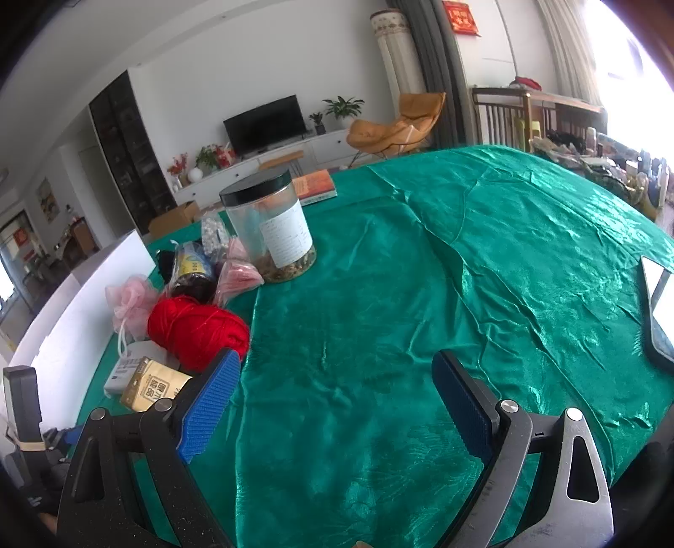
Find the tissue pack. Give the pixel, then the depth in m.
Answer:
(154, 386), 0.152 m

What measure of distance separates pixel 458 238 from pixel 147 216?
3719 mm

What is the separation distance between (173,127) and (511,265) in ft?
11.589

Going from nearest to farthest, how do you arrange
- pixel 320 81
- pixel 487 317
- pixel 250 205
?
pixel 487 317 < pixel 250 205 < pixel 320 81

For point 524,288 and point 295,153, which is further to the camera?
point 295,153

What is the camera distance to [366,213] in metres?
0.389

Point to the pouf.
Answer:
(131, 305)

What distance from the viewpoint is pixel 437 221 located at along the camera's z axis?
0.319m

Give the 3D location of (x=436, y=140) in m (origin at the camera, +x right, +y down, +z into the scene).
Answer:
(1.138, -1.530, 2.424)

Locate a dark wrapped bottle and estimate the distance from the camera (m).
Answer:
(192, 269), 0.263 m

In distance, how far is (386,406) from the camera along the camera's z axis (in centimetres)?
15.5

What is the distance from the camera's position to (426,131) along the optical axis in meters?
1.834

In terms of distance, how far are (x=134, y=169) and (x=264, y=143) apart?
1.792 m

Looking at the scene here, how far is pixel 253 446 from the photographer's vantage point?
14.9 centimetres

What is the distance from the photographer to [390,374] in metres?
0.174

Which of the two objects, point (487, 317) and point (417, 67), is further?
point (417, 67)

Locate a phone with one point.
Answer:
(657,311)

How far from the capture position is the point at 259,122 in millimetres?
2513

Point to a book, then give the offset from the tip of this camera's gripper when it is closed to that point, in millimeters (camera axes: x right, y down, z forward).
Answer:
(316, 187), offset (-35, -215, 359)

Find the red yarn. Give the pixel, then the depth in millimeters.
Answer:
(196, 331), 183 millimeters

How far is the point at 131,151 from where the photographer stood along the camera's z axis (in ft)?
7.395

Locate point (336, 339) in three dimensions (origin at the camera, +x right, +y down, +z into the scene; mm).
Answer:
(2, 51, 214)

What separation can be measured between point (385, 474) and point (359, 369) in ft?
0.273
